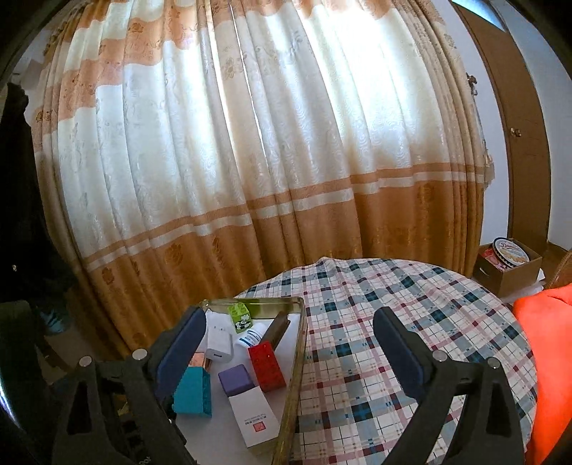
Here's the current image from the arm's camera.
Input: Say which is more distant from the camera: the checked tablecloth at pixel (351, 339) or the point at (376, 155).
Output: The point at (376, 155).
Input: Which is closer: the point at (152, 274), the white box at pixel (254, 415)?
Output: The white box at pixel (254, 415).
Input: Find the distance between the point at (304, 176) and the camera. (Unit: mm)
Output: About 614 mm.
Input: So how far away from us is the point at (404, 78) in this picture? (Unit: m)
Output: About 0.527 m.
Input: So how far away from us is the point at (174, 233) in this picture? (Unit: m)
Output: About 0.707 m.
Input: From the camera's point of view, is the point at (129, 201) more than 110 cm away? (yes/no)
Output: No.
